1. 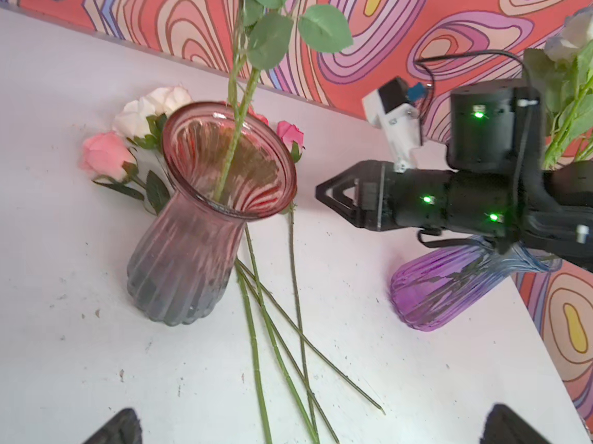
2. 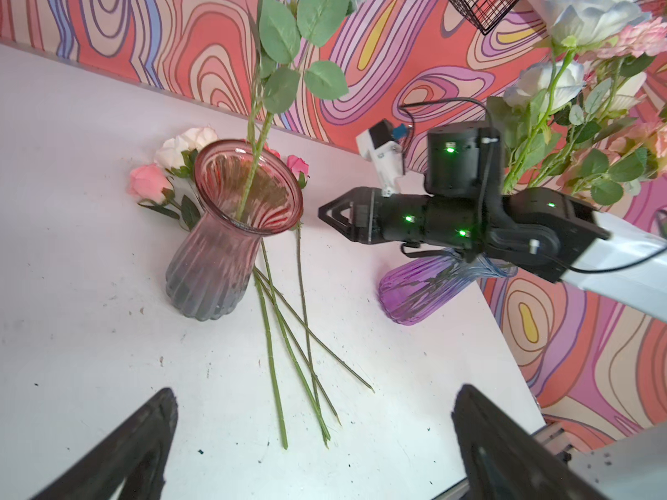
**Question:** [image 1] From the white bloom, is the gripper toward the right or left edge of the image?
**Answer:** Left

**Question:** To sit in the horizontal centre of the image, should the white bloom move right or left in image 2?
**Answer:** Left

